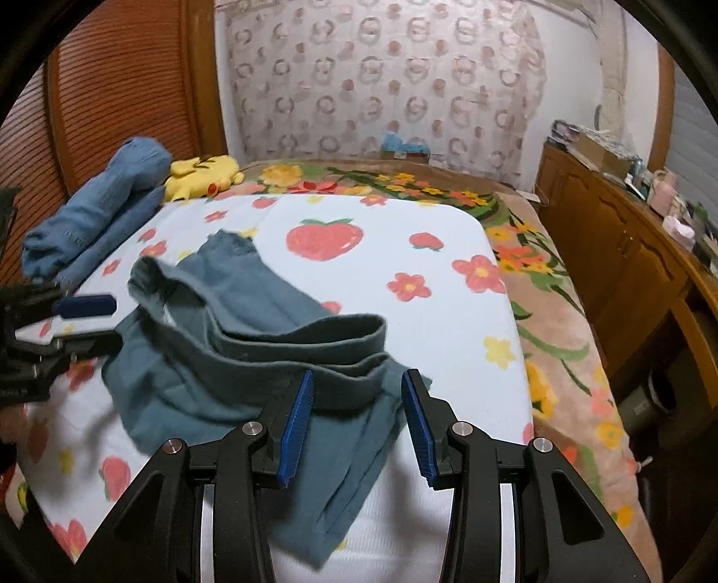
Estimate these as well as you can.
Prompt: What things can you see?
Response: I can see crumpled and folded blue-grey cloth, a white sheet with strawberries and flowers, a floral blanket, a yellow toy, a patterned curtain, wooden cabinets and black grippers.

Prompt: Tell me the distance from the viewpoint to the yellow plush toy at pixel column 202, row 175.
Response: Around 873 mm

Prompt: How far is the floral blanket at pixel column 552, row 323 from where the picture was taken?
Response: Around 510 mm

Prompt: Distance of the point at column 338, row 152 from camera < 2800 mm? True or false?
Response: True

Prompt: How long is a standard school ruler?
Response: About 30 centimetres.

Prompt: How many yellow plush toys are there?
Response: There is one yellow plush toy.

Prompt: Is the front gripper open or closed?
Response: The gripper is open, with a gap between its two blue-padded fingers.

